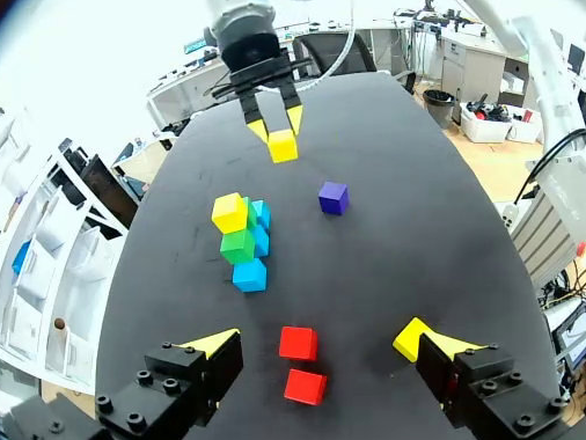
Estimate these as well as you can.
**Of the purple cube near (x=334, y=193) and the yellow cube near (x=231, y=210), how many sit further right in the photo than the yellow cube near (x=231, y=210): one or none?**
one

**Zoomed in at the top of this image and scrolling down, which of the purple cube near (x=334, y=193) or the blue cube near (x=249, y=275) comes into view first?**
the purple cube

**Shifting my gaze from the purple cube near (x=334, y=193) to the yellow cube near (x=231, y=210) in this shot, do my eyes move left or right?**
left

